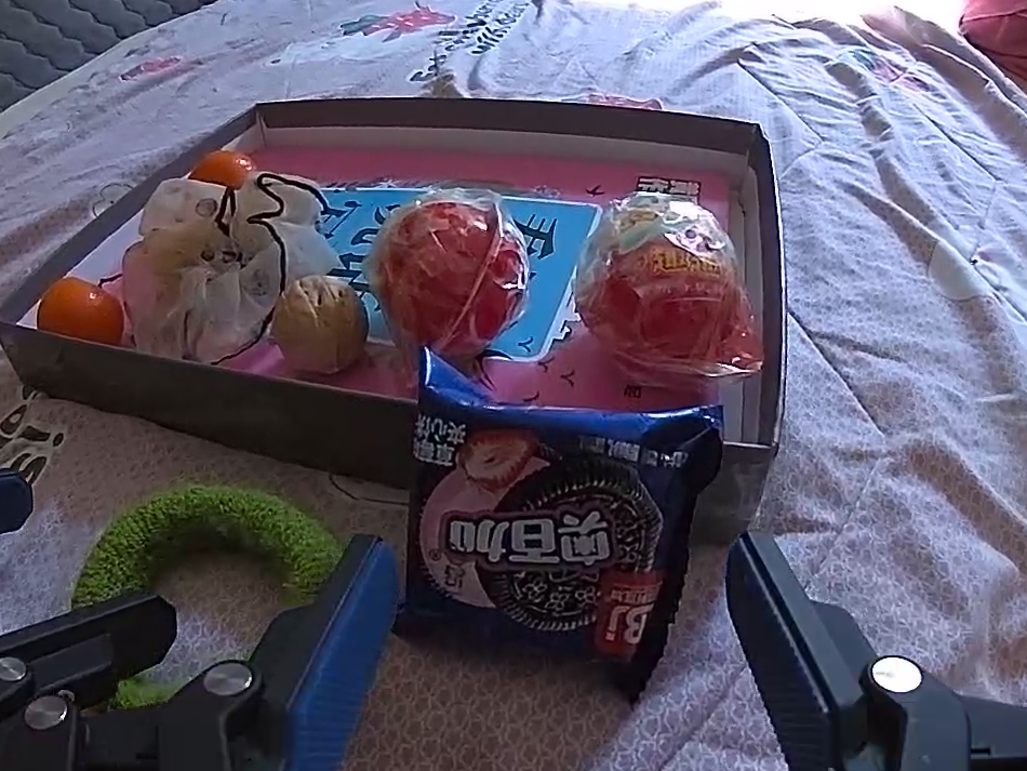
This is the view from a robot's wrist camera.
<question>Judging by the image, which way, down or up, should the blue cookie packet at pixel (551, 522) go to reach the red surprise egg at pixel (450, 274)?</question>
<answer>up</answer>
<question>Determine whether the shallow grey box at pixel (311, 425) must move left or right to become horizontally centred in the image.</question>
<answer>right</answer>
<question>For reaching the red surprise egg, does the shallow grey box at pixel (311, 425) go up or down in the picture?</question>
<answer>up</answer>
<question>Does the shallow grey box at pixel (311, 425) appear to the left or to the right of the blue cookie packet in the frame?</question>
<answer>left</answer>
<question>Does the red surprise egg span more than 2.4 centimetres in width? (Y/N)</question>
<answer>Y.</answer>
